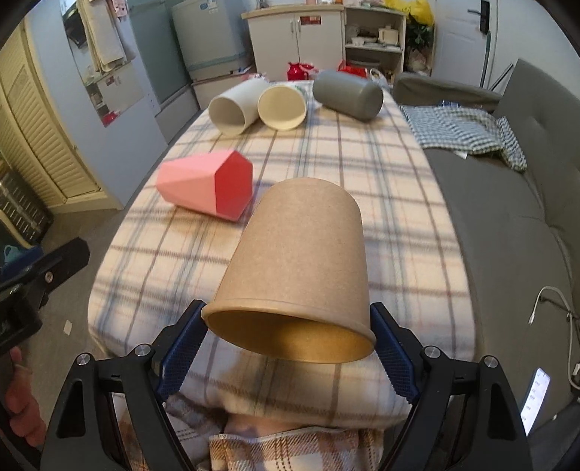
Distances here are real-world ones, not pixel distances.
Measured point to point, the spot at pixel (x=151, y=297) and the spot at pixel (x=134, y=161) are 134 cm apart.
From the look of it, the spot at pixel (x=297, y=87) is 30 cm from the camera.
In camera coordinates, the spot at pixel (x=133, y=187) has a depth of 114 cm.
